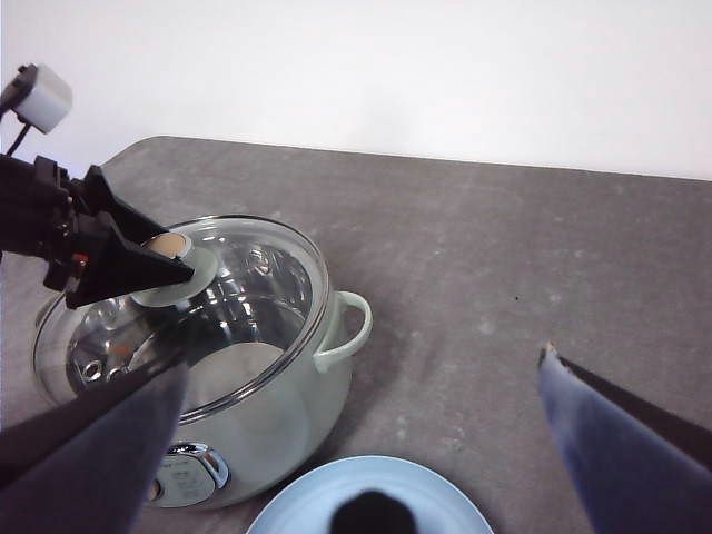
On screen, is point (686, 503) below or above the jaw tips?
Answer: below
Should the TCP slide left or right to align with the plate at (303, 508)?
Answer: left
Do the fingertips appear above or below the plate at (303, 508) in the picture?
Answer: above
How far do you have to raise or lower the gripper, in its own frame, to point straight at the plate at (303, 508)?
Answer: 0.25 meters down
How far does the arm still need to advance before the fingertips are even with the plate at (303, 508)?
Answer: 0.19 meters
